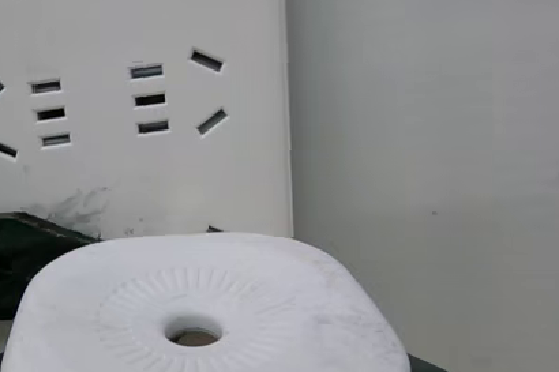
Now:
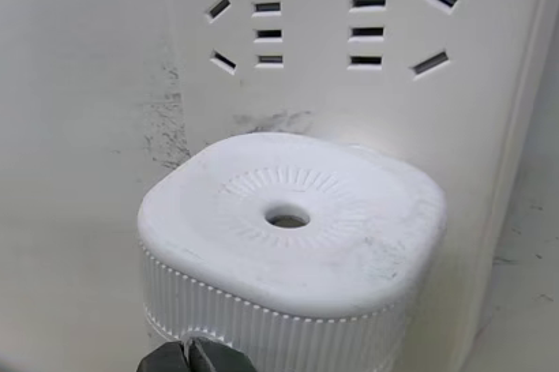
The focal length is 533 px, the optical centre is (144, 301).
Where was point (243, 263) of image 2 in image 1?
moved
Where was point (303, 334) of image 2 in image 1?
moved
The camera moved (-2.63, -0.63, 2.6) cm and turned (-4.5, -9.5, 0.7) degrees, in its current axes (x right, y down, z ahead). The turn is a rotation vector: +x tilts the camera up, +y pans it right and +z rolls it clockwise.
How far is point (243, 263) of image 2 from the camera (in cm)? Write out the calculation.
Match in image 1: it moved, so can't triangulate
Depth ~ 9.5 cm
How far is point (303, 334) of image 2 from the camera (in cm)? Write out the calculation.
Match in image 1: it moved, so can't triangulate
Depth ~ 9.1 cm
